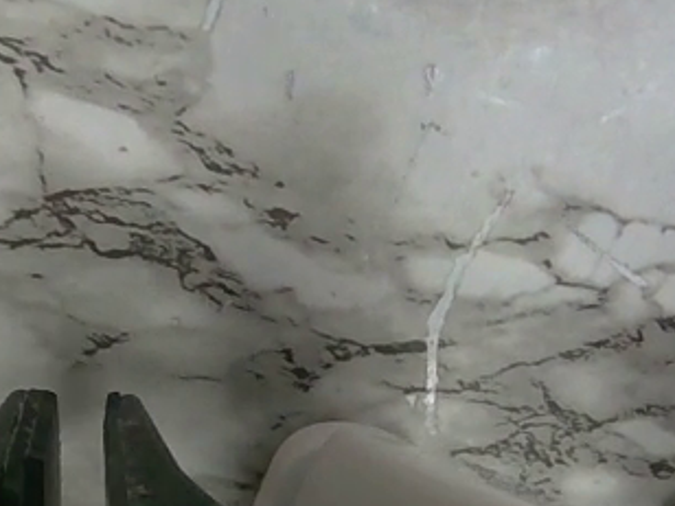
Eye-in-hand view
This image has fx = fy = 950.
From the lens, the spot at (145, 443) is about 11.3 cm away.
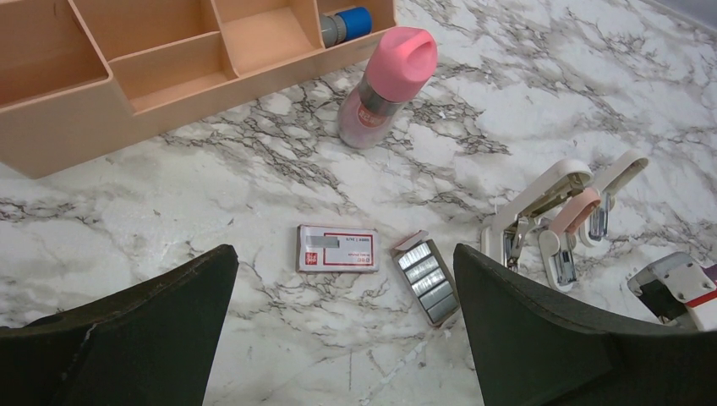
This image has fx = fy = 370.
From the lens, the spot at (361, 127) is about 30.6 cm away.
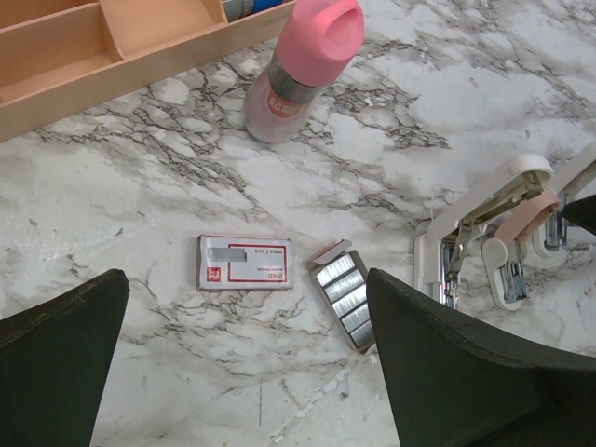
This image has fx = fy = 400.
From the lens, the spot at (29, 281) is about 24.7 cm away.
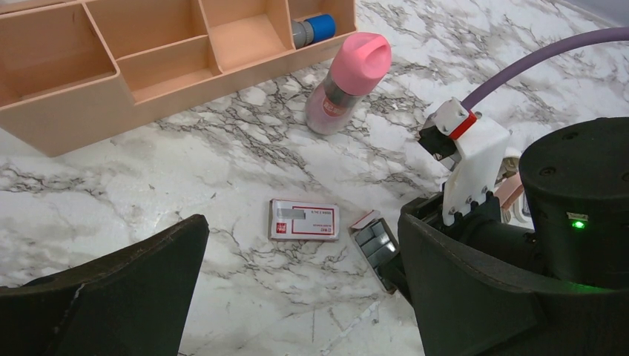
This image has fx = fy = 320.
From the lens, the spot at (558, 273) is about 15.4 cm away.
